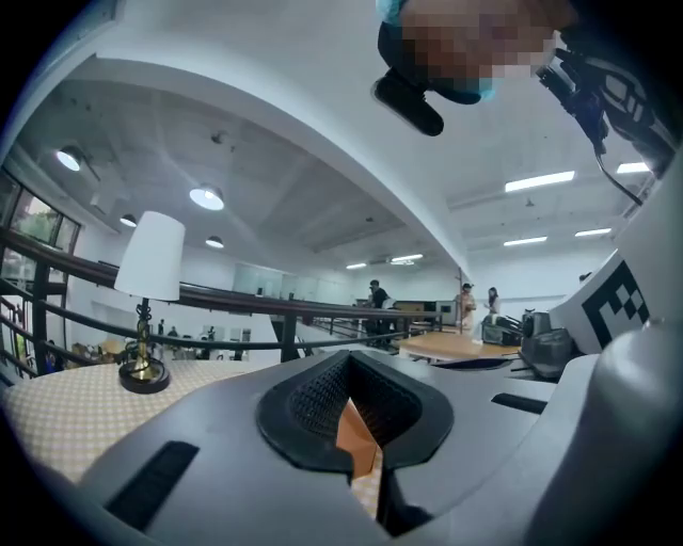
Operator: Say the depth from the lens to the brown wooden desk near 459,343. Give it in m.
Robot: 1.11 m
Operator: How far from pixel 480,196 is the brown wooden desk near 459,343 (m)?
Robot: 3.50 m
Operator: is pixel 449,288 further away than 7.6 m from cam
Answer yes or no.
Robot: no
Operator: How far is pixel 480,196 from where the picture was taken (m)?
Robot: 2.78 m
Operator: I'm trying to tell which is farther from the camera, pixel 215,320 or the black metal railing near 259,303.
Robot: pixel 215,320
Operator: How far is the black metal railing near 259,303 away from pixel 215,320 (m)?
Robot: 5.96 m
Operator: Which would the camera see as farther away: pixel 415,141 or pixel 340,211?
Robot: pixel 340,211
